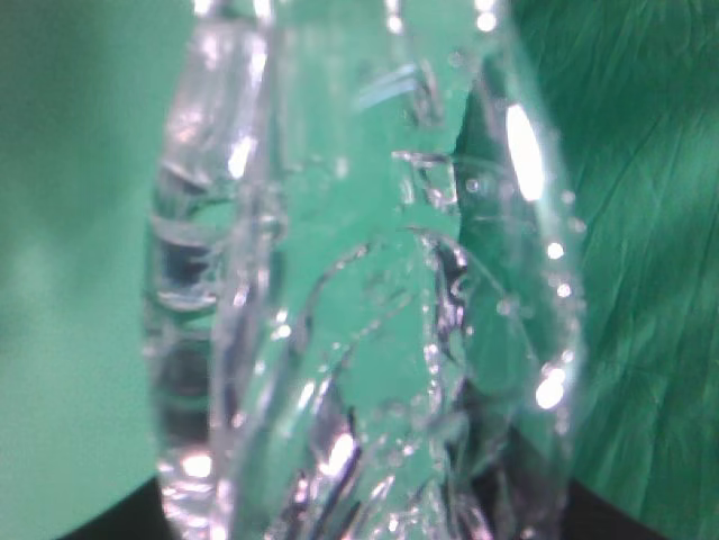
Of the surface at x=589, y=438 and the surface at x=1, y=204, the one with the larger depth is the surface at x=589, y=438.
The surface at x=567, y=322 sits 37.9 cm from the camera.
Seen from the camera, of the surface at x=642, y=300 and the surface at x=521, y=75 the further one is the surface at x=521, y=75.
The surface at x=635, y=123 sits 39.9 cm from the camera.
